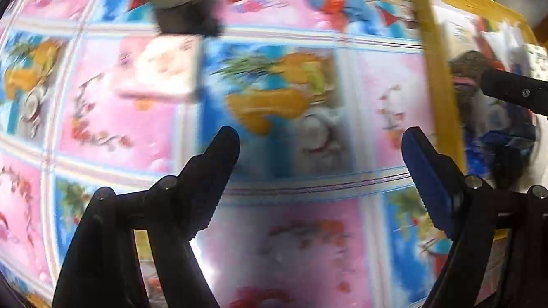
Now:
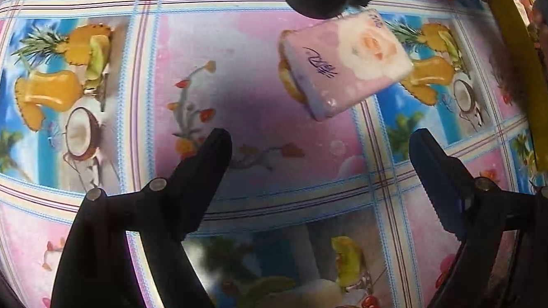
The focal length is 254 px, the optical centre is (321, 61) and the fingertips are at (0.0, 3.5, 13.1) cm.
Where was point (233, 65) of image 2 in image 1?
[113, 76]
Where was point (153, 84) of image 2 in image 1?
[69, 83]
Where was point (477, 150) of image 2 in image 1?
[315, 195]
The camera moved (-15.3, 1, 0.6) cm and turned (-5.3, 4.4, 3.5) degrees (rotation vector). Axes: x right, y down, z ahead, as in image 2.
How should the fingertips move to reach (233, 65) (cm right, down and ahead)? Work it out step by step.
Same point in image 1: (113, 76)
Lens distortion: too large to triangulate
Estimated depth ~ 15.8 cm
Right of the camera ~ -5.7 cm
Down from the camera ~ 0.3 cm
From the fingertips = (right, down, depth) - fingertips = (-5.7, 0.3, 15.8) - (0.0, 3.5, 13.1) = (-5.7, -3.2, 2.7) cm
Between the fingers? no
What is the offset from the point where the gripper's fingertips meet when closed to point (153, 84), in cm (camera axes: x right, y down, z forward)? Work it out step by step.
Same point in image 1: (69, 83)
Lens distortion: too large to triangulate
Estimated depth ~ 13.3 cm
Right of the camera ~ -10.5 cm
Down from the camera ~ 1.5 cm
From the fingertips = (right, down, depth) - fingertips = (-10.5, 1.5, 13.3) - (0.0, 3.5, 13.1) = (-10.5, -2.0, 0.2) cm
Between the fingers? no
